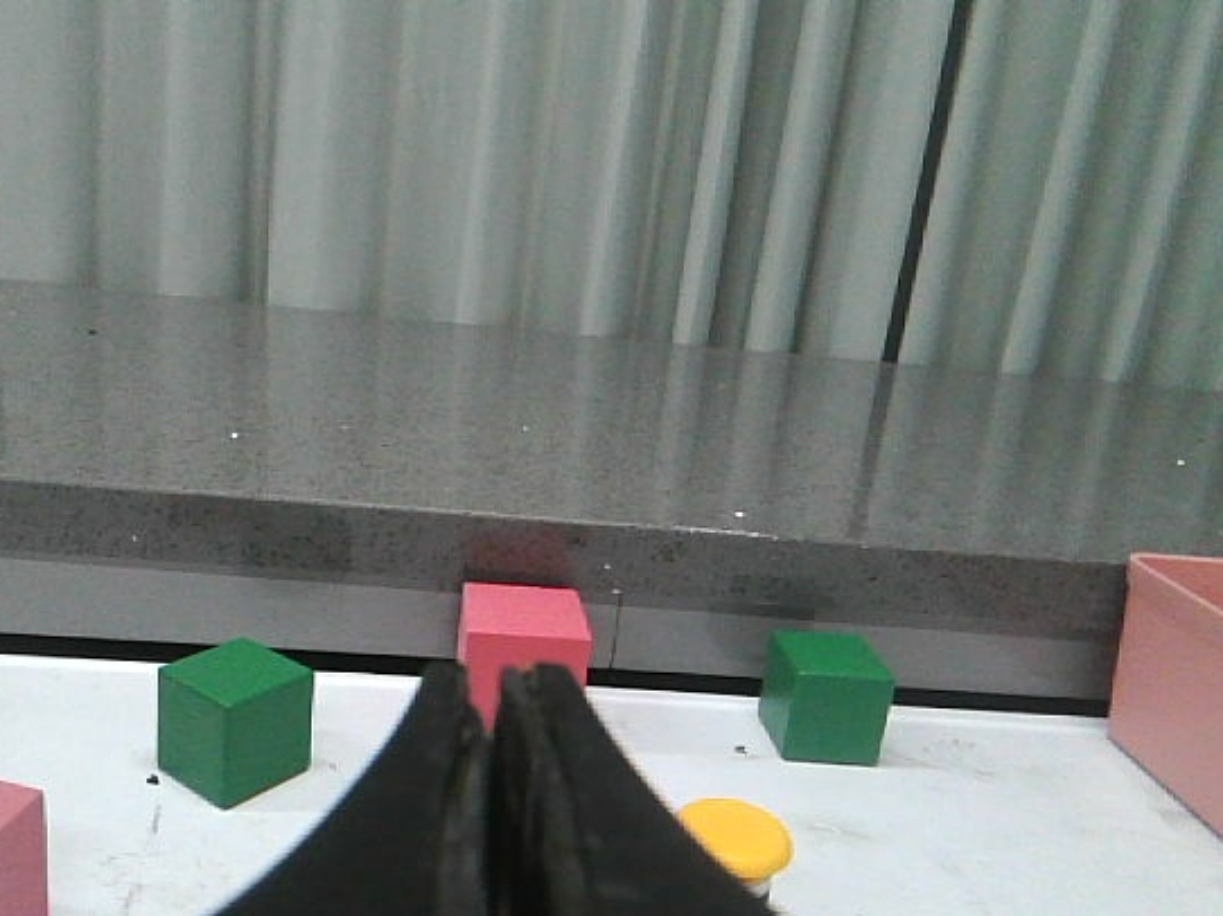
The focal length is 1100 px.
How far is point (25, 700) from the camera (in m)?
0.531
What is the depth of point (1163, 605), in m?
0.557
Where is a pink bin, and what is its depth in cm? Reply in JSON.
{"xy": [1172, 675], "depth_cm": 54.9}
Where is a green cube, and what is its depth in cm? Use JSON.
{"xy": [233, 705], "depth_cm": 45.2}
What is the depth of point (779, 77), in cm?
115.8
